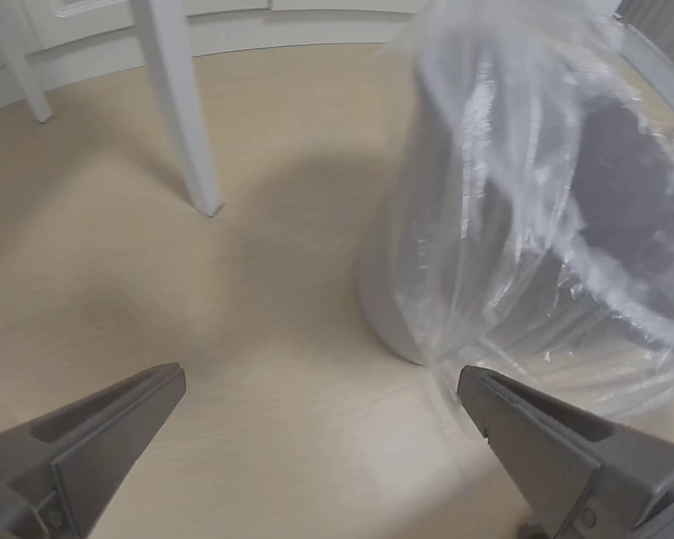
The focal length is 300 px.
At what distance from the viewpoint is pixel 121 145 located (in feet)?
1.102

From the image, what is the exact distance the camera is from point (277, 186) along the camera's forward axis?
0.357 metres

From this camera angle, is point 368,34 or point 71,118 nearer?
point 71,118

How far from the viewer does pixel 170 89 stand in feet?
0.547

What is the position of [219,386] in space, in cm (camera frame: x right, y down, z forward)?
(-10.7, 11.2, 26.5)

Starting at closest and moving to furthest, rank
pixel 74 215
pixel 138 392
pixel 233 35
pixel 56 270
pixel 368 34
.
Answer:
pixel 138 392, pixel 56 270, pixel 74 215, pixel 233 35, pixel 368 34

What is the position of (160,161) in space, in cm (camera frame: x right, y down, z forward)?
(-23.1, -13.6, 33.9)

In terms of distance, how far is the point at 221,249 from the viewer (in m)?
0.314

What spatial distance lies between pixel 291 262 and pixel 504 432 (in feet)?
0.897

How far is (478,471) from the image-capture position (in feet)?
0.898

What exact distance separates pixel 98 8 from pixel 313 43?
39.9cm

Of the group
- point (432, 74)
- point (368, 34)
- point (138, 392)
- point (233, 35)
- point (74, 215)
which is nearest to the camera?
point (138, 392)

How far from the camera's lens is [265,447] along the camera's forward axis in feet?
0.831

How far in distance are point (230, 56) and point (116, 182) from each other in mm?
322

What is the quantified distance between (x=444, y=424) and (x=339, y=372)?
122 millimetres

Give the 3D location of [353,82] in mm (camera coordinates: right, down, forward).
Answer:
(33, -328, 468)

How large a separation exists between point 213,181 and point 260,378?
20.1cm

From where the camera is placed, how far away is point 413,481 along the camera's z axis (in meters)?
0.263

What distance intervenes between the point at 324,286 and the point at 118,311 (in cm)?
21.8

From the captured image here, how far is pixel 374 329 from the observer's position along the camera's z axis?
0.311 m

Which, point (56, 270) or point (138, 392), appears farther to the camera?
point (56, 270)

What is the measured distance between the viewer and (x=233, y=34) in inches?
16.47
